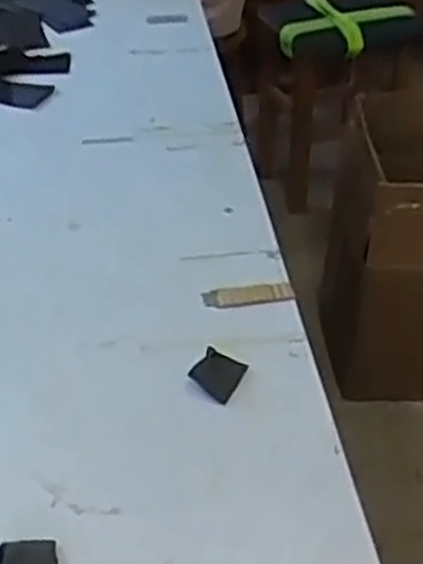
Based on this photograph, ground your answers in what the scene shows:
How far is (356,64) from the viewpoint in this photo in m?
2.21

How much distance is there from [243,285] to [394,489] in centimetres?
97.7

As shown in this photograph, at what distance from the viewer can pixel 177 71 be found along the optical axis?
41.32 inches

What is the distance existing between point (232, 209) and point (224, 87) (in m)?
0.25

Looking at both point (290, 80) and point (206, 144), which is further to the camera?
point (290, 80)

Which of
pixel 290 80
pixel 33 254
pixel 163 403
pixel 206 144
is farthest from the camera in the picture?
pixel 290 80

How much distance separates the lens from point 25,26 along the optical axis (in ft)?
3.85

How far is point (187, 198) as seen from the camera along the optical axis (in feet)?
2.77

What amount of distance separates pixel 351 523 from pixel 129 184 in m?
0.45

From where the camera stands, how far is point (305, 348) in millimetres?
663

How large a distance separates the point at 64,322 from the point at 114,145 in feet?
1.02

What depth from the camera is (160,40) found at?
3.709ft

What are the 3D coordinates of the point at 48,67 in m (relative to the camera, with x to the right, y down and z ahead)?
(-0.207, -0.270, 1.095)

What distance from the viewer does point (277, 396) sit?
24.69 inches

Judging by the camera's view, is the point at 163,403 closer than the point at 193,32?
Yes

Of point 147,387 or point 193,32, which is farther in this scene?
point 193,32

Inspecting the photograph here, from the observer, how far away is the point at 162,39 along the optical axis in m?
1.13

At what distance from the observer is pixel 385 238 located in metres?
1.48

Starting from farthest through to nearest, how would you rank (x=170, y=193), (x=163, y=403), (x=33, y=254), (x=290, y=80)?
(x=290, y=80), (x=170, y=193), (x=33, y=254), (x=163, y=403)

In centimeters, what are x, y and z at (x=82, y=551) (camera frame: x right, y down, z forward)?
(-8.2, 17.1, 51.2)

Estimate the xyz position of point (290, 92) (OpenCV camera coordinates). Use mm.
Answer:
(214, -509, 2323)

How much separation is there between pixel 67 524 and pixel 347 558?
18.2cm

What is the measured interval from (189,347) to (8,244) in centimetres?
23.0
